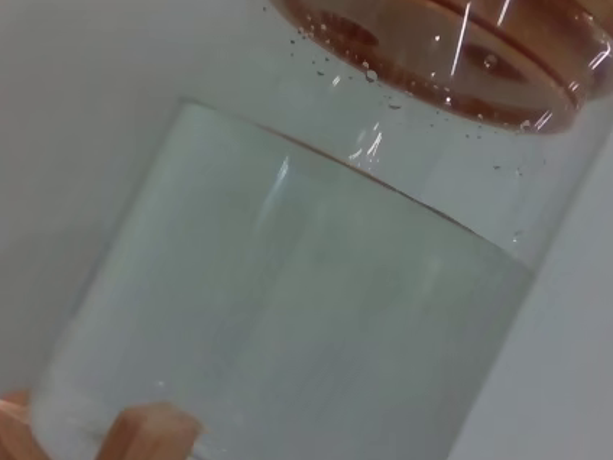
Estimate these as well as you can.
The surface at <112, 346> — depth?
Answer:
Approximately 28.6 centimetres.
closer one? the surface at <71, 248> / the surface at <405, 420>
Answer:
The surface at <405, 420>.
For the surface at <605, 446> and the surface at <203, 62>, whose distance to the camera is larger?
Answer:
The surface at <605, 446>.
